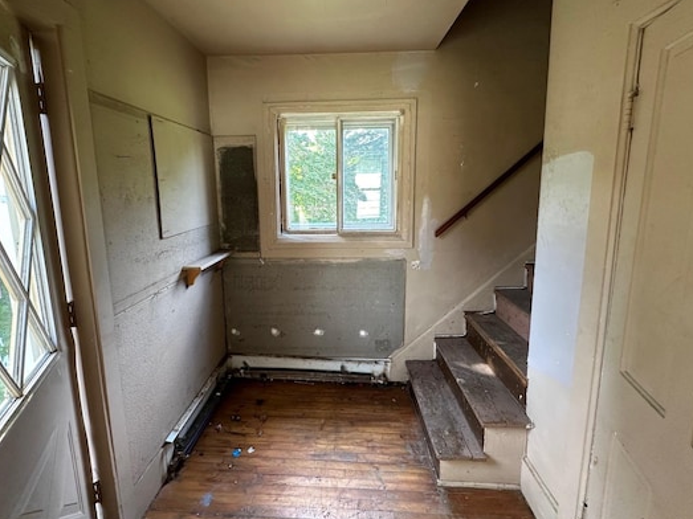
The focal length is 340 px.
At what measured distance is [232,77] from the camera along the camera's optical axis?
227 cm

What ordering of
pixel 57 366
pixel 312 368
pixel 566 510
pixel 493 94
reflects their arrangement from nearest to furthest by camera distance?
pixel 57 366 → pixel 566 510 → pixel 493 94 → pixel 312 368

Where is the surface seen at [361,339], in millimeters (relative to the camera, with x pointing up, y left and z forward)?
(-605, -100, 2675)

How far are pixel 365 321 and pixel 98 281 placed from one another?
71.5 inches

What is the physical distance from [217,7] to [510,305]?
2394mm

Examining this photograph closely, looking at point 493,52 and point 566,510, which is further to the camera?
point 493,52

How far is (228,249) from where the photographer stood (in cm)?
256

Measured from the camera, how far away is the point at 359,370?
2.71m

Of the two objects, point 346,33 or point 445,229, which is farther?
point 445,229

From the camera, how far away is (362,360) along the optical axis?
8.85 feet

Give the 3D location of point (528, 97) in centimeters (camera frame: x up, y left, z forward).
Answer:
(109, -120, 229)

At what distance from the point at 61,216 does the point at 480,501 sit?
2183 millimetres

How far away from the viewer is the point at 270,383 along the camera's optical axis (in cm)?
268

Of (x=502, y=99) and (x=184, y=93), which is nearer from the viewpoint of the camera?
(x=184, y=93)

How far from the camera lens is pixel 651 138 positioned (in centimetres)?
98

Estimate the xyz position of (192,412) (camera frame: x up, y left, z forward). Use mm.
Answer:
(-935, 956, 2106)

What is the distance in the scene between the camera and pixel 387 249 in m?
2.53

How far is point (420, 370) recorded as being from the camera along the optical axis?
8.36 feet

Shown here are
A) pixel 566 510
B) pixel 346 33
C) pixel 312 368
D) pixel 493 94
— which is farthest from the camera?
pixel 312 368

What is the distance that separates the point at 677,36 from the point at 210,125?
2.35 meters

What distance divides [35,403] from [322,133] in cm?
214

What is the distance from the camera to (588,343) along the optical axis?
4.18ft

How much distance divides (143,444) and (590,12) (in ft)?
8.20
